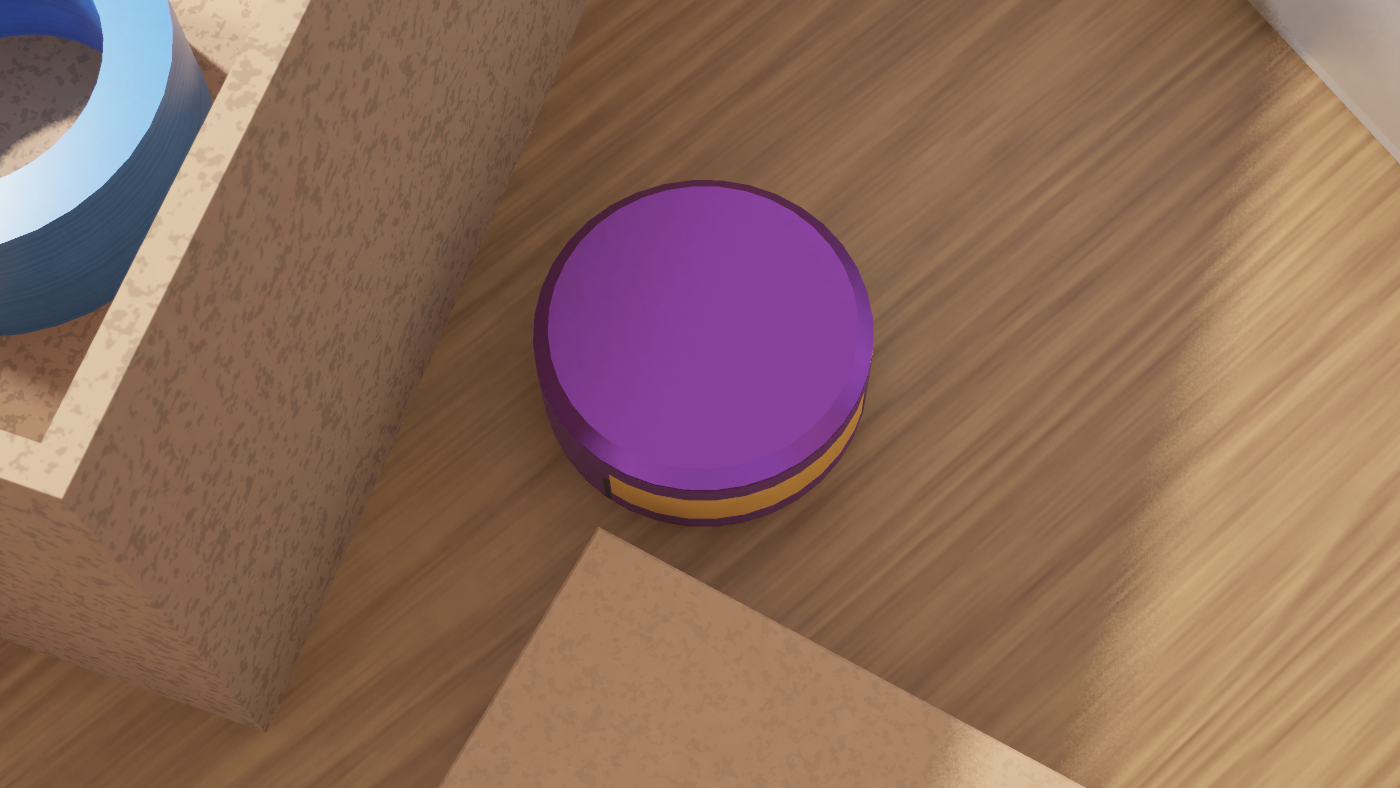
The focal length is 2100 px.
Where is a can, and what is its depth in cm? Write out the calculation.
Location: (703, 352)
Edges: (703, 180), (703, 526)
Size in pixels = 526 - 180 = 346 px
Actual size ~ 8.8 cm
Distance = focal length * actual size / size in pixels = 2100 * 8.8 / 346 = 53.4 cm
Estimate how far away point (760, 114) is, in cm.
58.3
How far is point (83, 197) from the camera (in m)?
0.52
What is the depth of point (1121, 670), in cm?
52.0
